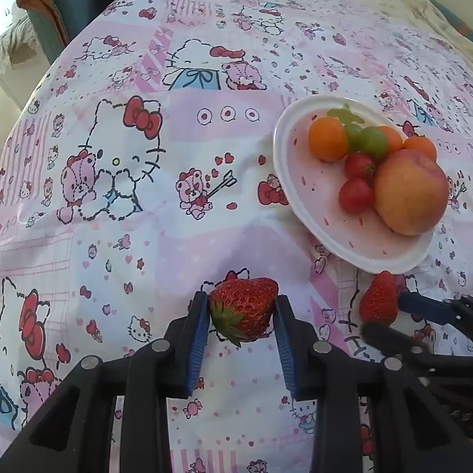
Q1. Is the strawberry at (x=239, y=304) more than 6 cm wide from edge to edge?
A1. no

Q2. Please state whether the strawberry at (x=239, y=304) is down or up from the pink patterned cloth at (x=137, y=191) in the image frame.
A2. down

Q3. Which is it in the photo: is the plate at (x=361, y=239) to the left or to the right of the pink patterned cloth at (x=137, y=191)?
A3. right

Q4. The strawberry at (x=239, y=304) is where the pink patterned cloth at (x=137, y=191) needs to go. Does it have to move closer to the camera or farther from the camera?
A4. closer

